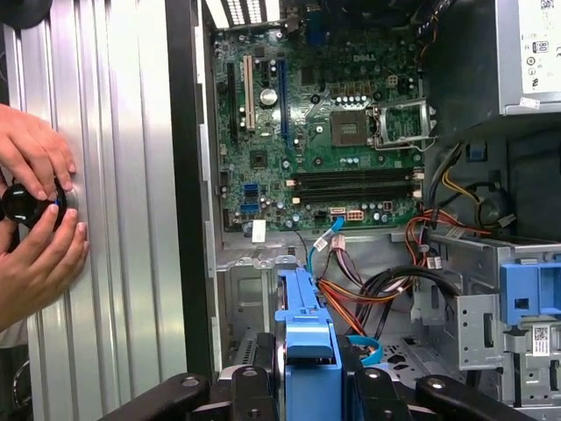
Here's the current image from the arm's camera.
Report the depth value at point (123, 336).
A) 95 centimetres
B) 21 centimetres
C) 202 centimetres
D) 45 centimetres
D) 45 centimetres
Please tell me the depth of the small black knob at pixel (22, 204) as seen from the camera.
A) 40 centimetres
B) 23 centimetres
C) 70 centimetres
A) 40 centimetres
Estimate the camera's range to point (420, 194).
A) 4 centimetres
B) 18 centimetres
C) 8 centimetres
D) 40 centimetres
D) 40 centimetres
